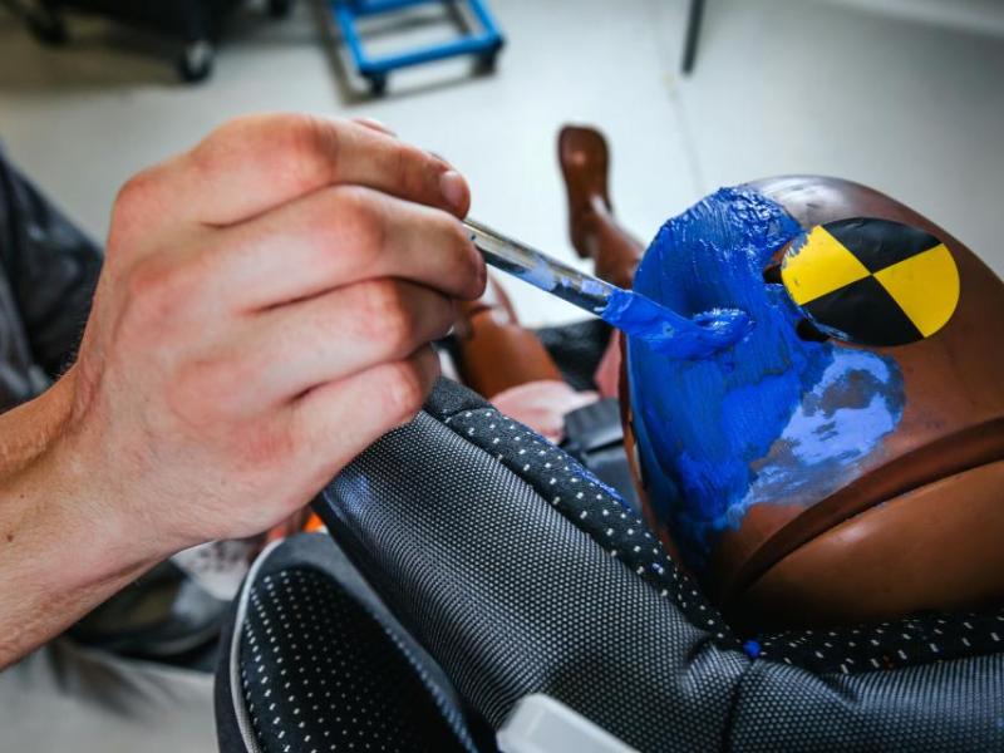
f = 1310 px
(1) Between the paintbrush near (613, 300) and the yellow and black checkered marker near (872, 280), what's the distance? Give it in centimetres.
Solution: 9.2 centimetres
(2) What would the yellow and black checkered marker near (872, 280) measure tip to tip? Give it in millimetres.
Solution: 56 millimetres
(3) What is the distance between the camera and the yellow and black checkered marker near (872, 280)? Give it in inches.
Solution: 16.2 inches
